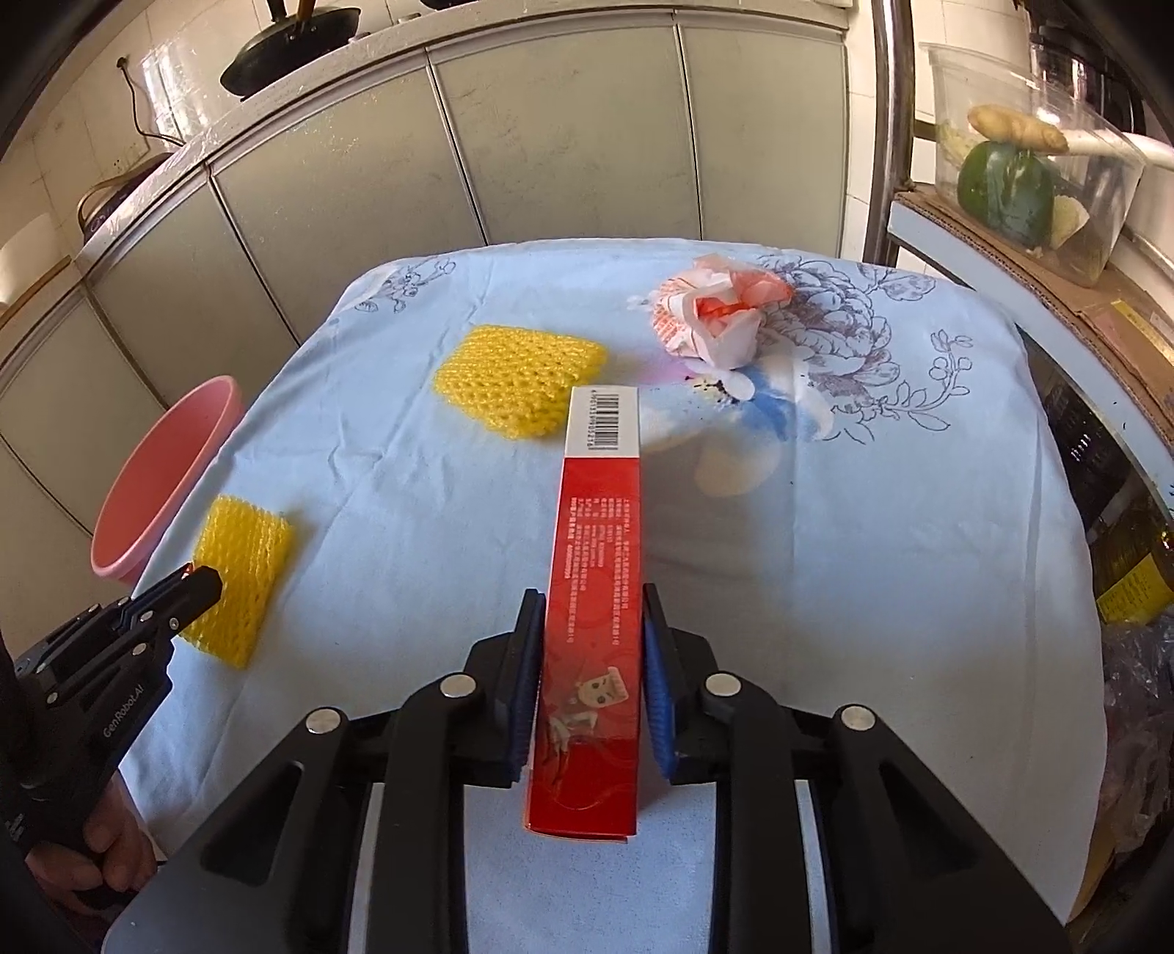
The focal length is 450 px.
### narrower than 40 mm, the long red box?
yep

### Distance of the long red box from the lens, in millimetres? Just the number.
110

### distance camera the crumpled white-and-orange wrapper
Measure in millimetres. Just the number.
182

